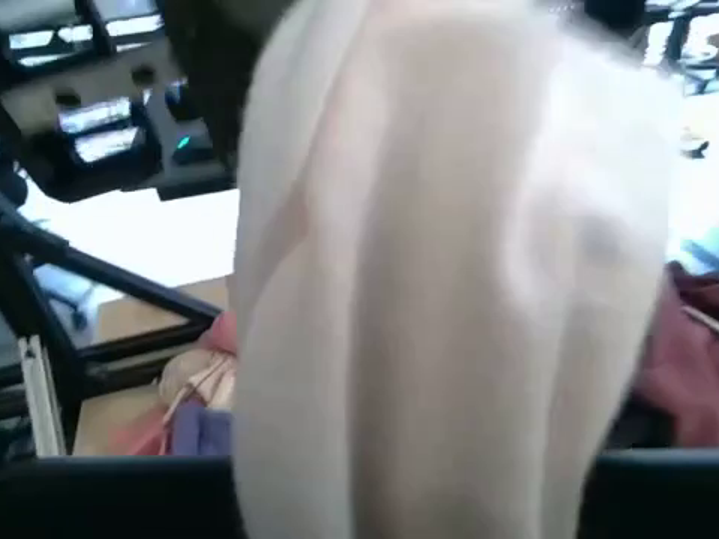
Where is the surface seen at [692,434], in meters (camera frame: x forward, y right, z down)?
(0.406, 0.274, 0.137)

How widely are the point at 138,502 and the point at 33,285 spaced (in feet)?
1.721

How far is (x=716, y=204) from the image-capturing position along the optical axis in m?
2.421

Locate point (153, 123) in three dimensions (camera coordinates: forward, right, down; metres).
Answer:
(0.140, -0.061, -0.043)

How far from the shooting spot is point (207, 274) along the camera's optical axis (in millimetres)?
743

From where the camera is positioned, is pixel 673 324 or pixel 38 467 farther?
pixel 673 324

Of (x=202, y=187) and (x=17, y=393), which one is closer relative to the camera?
(x=17, y=393)

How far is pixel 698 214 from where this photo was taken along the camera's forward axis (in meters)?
2.368

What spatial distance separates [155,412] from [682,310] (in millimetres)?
549

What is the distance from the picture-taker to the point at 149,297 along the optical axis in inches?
20.48

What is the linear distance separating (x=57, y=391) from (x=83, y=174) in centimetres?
48.3

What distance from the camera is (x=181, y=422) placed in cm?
46.1

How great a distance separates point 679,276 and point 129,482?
2.122ft

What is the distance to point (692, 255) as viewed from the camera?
6.984 ft

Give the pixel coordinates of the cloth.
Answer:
(436, 270)

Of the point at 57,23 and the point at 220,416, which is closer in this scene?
the point at 57,23

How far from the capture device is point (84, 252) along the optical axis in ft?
1.545

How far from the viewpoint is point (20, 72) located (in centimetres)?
12.5
